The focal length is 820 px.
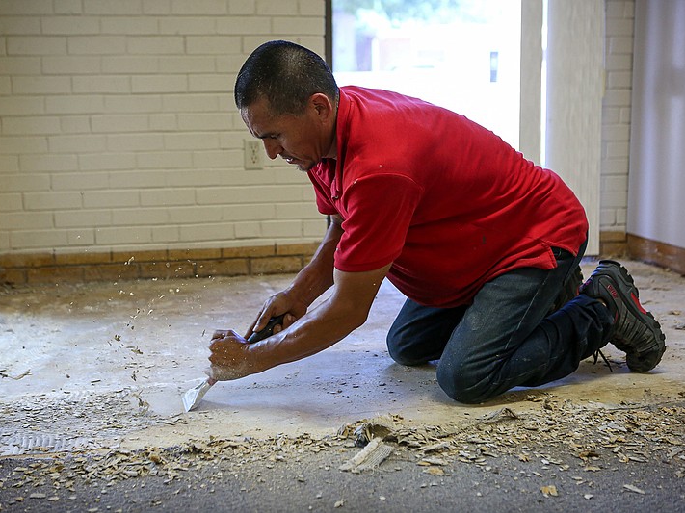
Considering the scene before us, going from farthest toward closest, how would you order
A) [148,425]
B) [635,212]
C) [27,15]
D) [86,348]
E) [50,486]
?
[635,212]
[27,15]
[86,348]
[148,425]
[50,486]

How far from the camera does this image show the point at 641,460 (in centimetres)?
208

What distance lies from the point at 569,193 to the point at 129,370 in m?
1.62

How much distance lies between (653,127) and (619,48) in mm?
550

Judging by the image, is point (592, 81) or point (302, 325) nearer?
point (302, 325)

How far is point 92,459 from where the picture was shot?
211cm

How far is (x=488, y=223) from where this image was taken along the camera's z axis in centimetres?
246

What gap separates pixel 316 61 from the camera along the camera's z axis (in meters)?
2.16

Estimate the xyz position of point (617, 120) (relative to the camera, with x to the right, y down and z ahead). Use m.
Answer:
(1.67, -0.83, 5.03)

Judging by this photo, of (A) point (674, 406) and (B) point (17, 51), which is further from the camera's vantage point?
(B) point (17, 51)

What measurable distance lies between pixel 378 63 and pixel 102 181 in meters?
1.71

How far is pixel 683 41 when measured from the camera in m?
4.48

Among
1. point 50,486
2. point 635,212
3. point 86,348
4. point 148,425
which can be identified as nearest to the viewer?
point 50,486

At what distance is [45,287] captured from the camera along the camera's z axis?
14.5 ft

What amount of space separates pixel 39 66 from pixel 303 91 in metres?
2.71

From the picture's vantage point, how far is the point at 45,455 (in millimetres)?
2141

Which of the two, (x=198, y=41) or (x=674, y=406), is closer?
(x=674, y=406)

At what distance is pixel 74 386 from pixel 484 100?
3.07 meters

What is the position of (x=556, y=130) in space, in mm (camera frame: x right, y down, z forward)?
(1260, -743, 4864)

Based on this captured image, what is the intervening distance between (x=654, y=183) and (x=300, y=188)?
2.07 metres

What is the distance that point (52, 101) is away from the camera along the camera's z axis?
4.35m

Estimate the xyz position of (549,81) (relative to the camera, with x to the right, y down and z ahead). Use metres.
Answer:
(1.21, -1.02, 4.82)

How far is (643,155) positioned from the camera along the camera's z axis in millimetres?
4929
